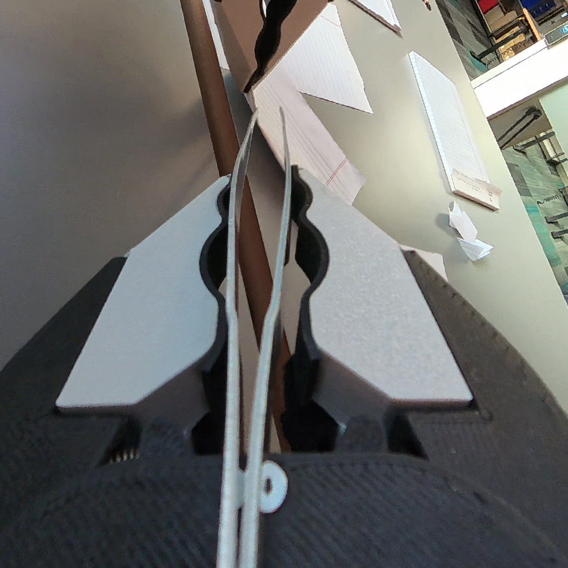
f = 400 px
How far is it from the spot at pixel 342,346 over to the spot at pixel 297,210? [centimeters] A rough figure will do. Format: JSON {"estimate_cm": 6}
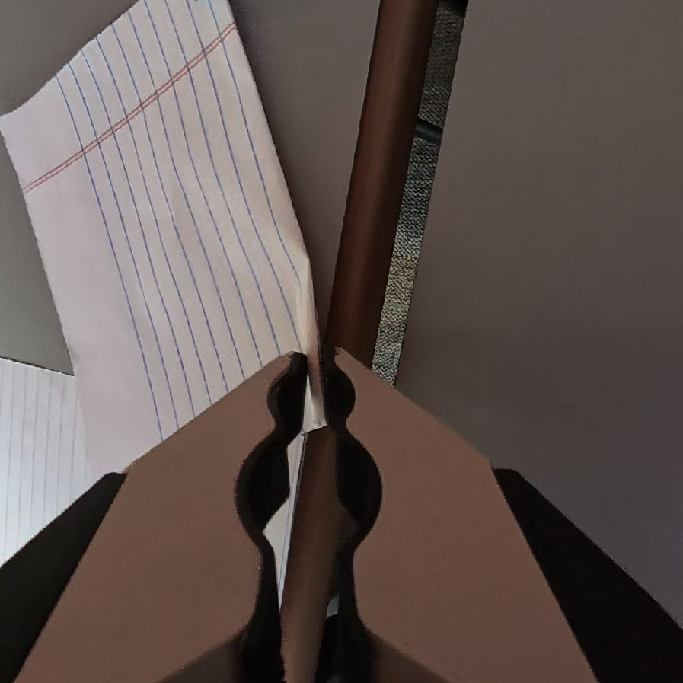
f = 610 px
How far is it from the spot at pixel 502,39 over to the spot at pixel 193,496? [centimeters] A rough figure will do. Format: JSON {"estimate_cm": 11}
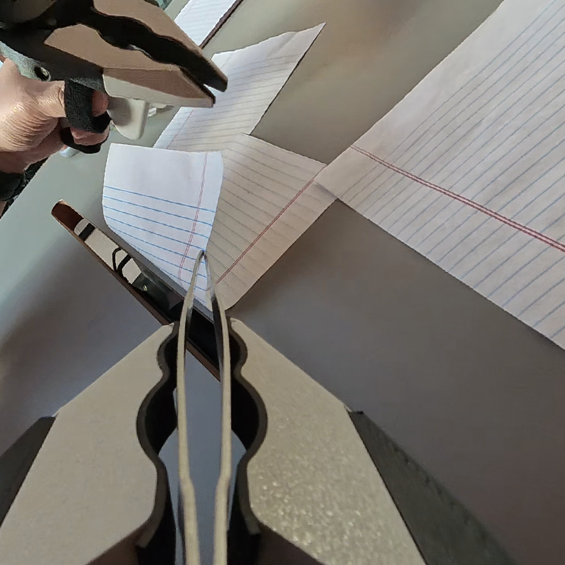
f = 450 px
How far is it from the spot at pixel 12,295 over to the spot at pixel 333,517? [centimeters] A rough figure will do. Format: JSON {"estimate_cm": 43}
